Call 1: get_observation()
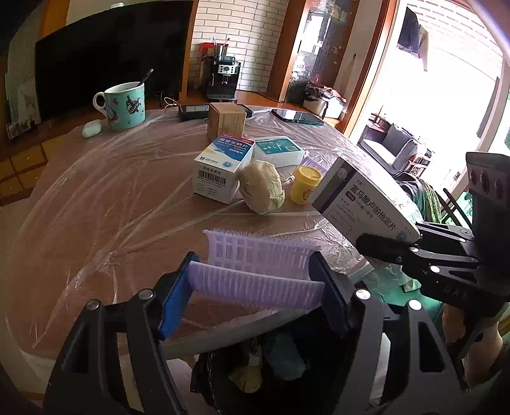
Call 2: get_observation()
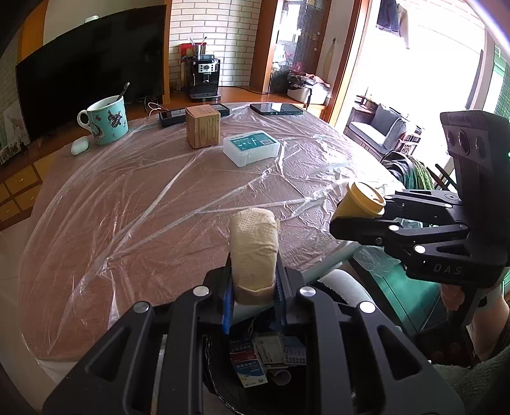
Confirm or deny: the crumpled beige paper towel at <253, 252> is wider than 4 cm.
no
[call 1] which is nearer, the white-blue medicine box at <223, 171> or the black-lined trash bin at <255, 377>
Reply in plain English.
The white-blue medicine box is closer to the camera.
